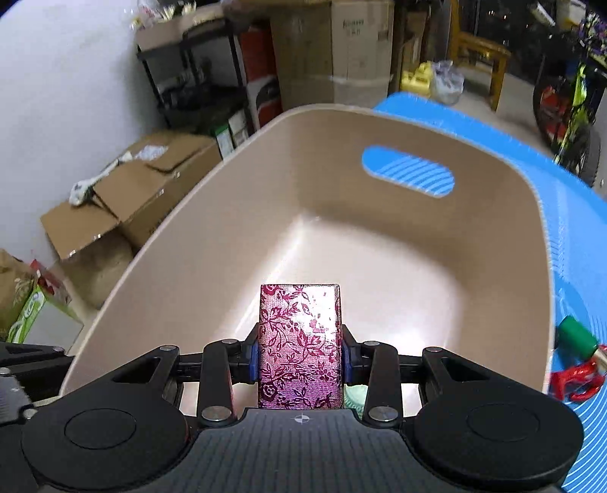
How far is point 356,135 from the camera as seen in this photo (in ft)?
0.702

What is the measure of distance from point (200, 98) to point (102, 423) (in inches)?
39.59

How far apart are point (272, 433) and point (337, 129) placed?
22.3 centimetres

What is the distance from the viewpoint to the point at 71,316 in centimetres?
69.9

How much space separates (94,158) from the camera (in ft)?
2.629

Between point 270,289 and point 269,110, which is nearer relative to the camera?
point 270,289

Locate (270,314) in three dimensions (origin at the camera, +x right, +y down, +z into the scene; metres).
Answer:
(-0.014, 0.020, 0.120)

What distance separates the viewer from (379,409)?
0.060 metres

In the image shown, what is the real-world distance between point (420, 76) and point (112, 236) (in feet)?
4.852

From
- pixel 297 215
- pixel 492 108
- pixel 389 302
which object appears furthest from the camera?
pixel 492 108

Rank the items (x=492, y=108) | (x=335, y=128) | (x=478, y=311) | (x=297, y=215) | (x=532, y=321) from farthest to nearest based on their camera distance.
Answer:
(x=492, y=108), (x=297, y=215), (x=335, y=128), (x=478, y=311), (x=532, y=321)

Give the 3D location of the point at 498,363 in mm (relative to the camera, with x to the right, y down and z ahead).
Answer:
(115, 56, 130)

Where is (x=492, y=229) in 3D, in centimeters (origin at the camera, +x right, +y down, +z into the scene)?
(15.3, -3.0, 19.1)

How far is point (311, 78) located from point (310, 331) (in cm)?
90.9

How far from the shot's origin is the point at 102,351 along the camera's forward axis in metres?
0.119

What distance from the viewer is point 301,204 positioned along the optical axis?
0.904 ft

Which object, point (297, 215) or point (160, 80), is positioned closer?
point (297, 215)

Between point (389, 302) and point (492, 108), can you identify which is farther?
point (492, 108)

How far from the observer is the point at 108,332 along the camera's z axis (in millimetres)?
121

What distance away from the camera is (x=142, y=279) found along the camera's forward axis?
13.8 centimetres

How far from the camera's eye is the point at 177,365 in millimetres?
83

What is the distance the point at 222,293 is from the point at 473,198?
217 mm

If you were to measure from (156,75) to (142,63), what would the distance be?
80 mm
